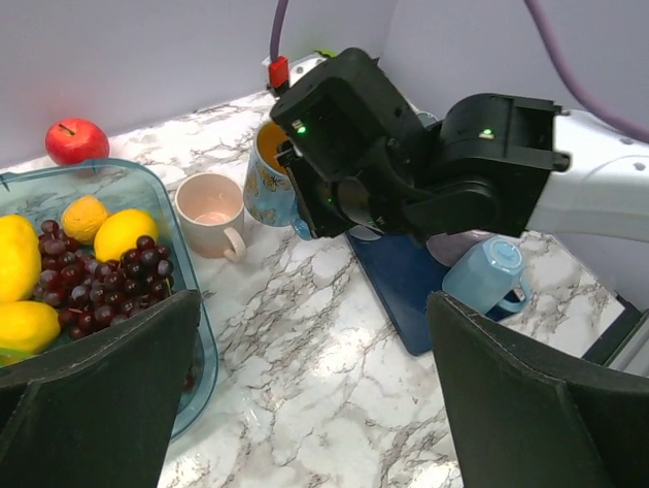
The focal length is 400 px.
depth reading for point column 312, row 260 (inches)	23.8
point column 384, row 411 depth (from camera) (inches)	19.9
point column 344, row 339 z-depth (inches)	21.5
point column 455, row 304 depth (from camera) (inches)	4.8
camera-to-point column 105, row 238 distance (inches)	19.5
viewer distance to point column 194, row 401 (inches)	15.5
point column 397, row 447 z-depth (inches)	19.1
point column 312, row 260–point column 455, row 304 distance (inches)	19.1
